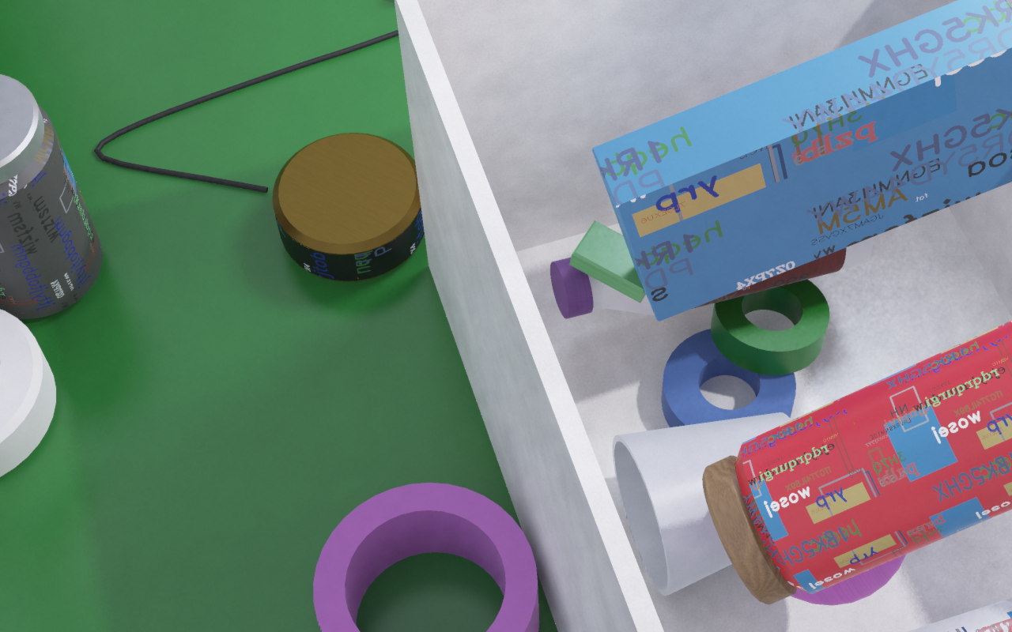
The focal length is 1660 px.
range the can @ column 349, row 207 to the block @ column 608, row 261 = 18 cm
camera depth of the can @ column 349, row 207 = 92 cm
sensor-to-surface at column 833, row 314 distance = 91 cm
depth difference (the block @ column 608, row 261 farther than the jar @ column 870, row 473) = 17 cm
